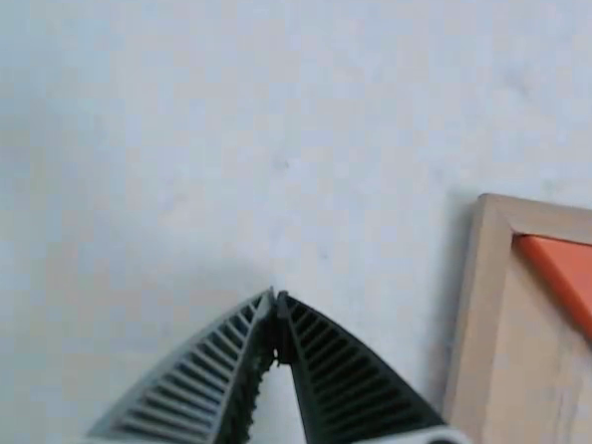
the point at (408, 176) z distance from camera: 138 mm
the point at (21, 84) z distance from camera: 154 mm
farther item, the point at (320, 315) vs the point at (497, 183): the point at (497, 183)
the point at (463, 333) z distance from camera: 131 mm
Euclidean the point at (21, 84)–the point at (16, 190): 37 mm
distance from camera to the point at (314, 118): 143 mm
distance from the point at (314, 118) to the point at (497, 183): 59 mm
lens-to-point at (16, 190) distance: 150 mm
